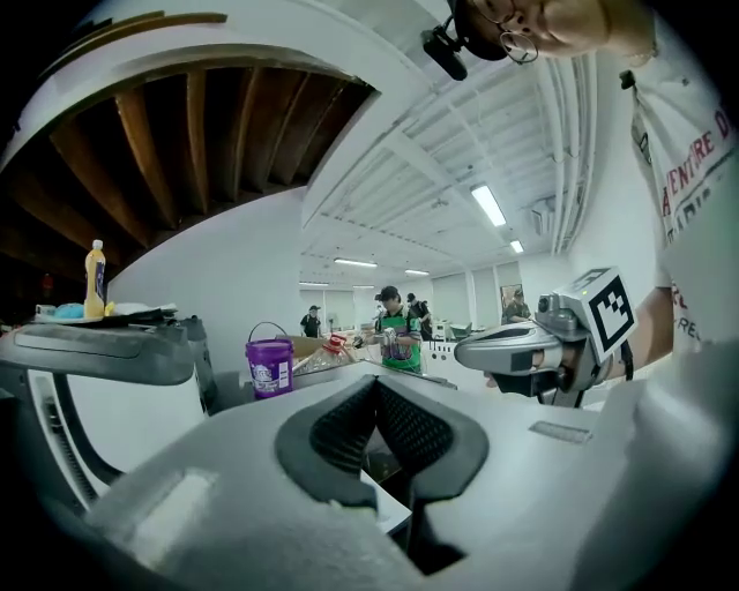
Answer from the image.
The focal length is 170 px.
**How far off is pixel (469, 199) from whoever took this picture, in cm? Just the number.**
198.6

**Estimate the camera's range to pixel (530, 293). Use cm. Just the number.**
370.1

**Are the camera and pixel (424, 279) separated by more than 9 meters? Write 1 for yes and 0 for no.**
0

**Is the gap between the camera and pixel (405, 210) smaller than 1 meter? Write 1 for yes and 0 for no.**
0

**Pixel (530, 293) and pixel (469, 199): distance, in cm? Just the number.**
363.9

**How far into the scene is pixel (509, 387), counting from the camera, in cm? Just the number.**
14.2

